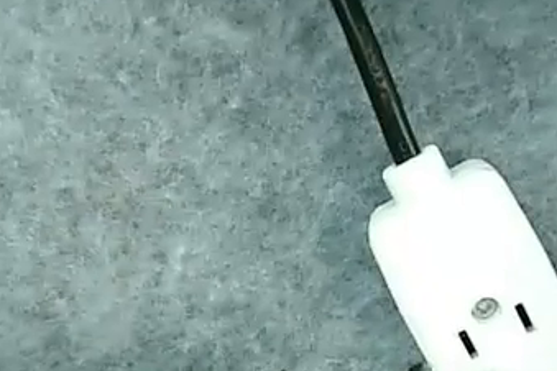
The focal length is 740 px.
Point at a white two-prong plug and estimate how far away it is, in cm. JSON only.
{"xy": [464, 263], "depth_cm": 13.5}
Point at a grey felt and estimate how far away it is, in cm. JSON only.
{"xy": [87, 161], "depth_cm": 15.6}
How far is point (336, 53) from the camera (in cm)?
14.6
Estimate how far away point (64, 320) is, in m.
0.169
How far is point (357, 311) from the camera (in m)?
0.165
